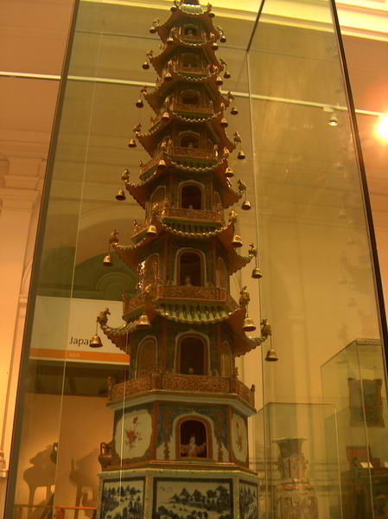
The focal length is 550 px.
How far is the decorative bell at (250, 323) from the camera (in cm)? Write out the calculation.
Endpoints: (249, 317), (249, 332)
Real size ≈ 4.4 cm
Size in pixels = 332 - 317 = 15 px
Distance = focal length · real size / size in pixels = 550 · 4.4 / 15 = 161.3 cm
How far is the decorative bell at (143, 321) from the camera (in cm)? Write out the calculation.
Endpoints: (143, 313), (143, 328)
Real size ≈ 4.2 cm
Size in pixels = 328 - 313 = 15 px
Distance = focal length · real size / size in pixels = 550 · 4.2 / 15 = 154.0 cm
